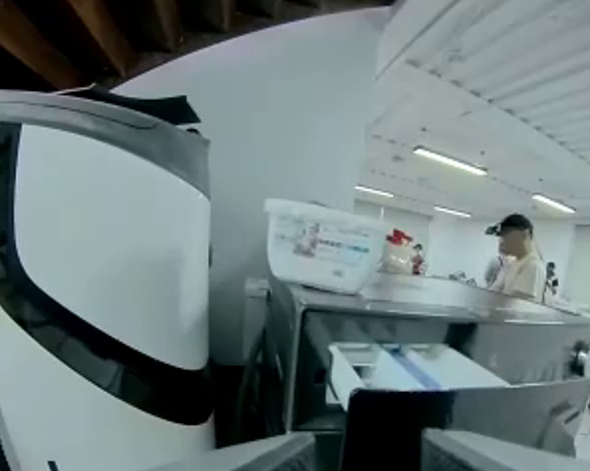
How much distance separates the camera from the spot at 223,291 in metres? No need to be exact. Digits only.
1.7
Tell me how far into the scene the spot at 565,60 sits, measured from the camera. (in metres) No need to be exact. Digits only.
1.6
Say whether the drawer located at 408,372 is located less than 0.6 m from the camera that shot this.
yes
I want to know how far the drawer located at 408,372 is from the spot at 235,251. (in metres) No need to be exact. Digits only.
1.5
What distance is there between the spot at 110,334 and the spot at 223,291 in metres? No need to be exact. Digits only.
1.3
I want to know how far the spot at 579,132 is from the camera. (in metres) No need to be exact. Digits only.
2.4
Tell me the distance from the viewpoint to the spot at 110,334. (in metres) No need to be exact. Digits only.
0.4
